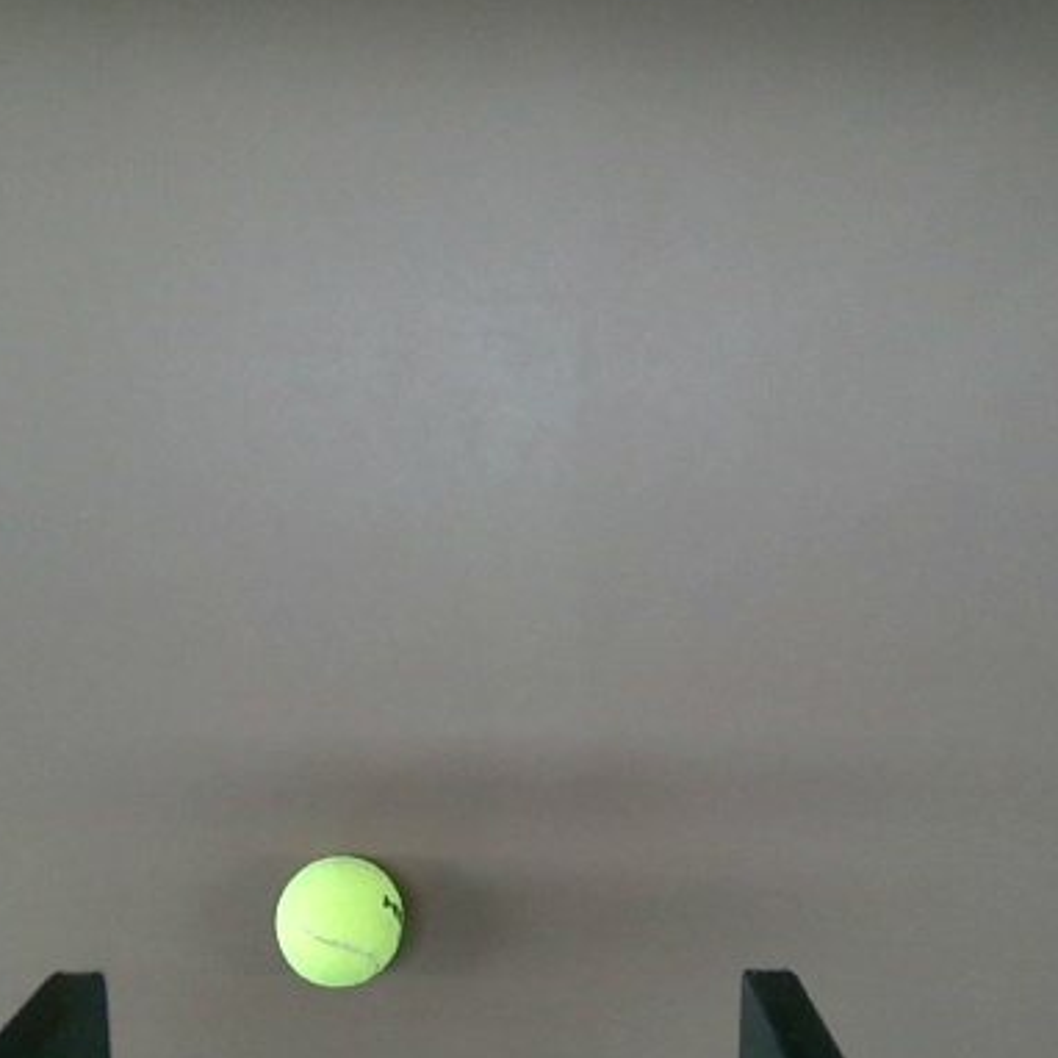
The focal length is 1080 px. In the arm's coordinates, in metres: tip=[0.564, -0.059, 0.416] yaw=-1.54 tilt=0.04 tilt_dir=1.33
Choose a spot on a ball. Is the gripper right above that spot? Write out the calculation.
Ball: at (342, 923)
Where the gripper would land: (505, 643)
Error right in the image ≈ -0.081 m
Error up in the image ≈ -0.129 m
Image right, in the arm's axes = (cos(yaw), sin(yaw)) = (cos(-1.54), sin(-1.54)) = (0.031, -1.000)
Image up, in the arm's axes = (-sin(yaw), cos(yaw)) = (1.000, 0.031)
Move = error right · image right + error up · image up = -0.081 · (0.031, -1.000) + (-0.129) · (1.000, 0.031) = (-0.132, 0.077) m
Goal = tip + move = (0.564, -0.059) + (-0.132, 0.077) = (0.432, 0.018) m
Distance to move = √((-0.132)² + 0.077²) = 0.153 m
Lined up (within 0.02 m)? 0.153 ≥ 0.02, so no
